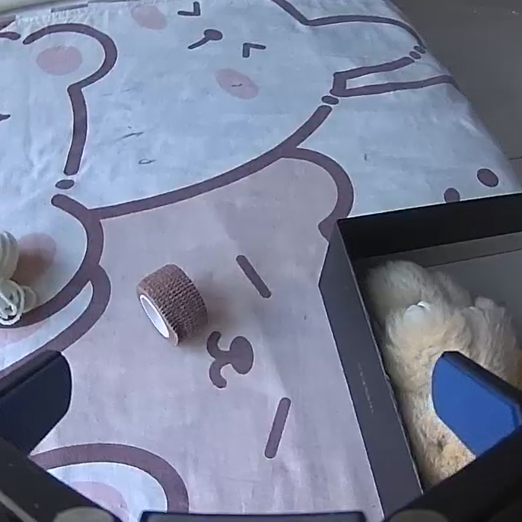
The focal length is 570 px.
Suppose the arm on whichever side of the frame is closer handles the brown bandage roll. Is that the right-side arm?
no
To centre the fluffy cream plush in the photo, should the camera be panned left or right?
right
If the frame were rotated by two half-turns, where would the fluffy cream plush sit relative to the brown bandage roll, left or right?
right
